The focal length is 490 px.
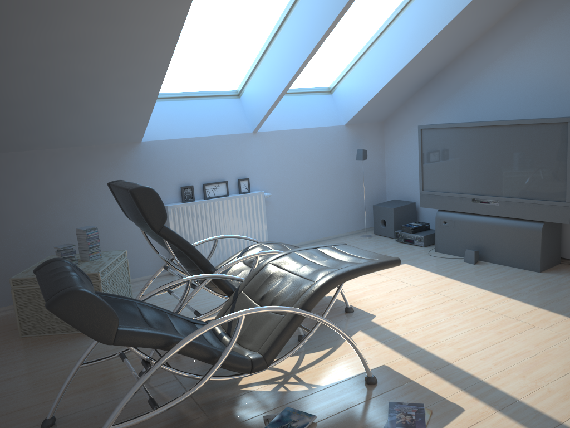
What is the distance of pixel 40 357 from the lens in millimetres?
3683

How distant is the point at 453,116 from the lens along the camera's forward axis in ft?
19.3

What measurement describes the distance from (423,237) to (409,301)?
181 cm

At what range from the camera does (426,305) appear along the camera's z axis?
13.5 ft

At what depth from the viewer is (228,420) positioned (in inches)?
107

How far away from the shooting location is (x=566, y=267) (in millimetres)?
4805

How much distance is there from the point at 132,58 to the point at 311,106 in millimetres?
3013

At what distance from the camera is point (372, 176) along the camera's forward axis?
22.8 ft

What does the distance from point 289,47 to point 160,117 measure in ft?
5.37

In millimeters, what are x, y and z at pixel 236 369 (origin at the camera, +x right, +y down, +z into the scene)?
(-248, 799, 2544)

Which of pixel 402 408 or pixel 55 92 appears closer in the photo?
pixel 402 408

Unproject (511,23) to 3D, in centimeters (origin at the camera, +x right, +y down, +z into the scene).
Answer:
(233, -195, 508)

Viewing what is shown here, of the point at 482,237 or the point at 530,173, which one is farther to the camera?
the point at 482,237

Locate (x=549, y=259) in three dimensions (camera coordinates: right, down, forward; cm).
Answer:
(257, 44, 480)

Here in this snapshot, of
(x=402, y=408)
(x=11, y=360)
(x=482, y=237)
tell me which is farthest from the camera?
(x=482, y=237)

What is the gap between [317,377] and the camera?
3.09m

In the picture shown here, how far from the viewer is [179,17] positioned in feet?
11.9

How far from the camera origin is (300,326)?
288 centimetres

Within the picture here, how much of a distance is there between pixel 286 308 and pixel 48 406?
1635mm

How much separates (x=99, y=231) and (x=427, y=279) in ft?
11.0

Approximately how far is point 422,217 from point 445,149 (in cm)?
138

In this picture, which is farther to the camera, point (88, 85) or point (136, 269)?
point (136, 269)

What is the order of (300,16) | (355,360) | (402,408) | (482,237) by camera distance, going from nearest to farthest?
1. (402,408)
2. (355,360)
3. (300,16)
4. (482,237)
